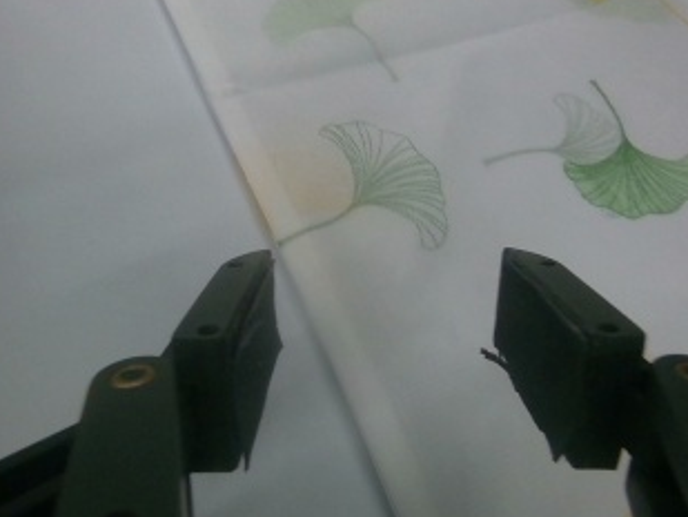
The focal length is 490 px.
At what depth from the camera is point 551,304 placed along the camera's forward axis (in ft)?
0.266

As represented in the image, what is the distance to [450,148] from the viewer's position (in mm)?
174

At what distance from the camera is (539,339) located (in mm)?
84

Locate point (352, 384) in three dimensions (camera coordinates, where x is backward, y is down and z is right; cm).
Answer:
(-13.2, 3.4, 0.2)

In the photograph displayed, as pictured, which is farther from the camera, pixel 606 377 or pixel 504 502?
pixel 504 502

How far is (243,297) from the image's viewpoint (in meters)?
0.083

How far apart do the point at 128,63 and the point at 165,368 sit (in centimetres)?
14.5

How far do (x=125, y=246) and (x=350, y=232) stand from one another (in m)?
0.067

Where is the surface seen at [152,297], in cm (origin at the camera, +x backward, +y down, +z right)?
(-13.4, 1.1, -5.4)

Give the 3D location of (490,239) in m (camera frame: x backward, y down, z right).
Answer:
(-0.158, -0.006, 0.048)

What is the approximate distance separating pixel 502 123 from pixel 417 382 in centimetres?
10.5

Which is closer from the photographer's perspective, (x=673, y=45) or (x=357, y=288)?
(x=357, y=288)

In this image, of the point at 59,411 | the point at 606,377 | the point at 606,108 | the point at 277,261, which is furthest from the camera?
the point at 606,108

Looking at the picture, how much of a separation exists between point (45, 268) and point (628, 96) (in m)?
0.221

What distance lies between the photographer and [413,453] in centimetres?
12.6

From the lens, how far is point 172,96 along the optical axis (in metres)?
0.169

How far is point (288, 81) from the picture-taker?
0.585ft

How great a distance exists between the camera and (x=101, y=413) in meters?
0.061

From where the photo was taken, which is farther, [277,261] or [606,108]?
[606,108]

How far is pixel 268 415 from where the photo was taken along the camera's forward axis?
12.6cm

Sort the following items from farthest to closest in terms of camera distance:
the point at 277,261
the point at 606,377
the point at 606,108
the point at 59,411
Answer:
the point at 606,108
the point at 277,261
the point at 59,411
the point at 606,377

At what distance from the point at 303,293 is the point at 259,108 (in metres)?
0.072

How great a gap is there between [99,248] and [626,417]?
134 mm
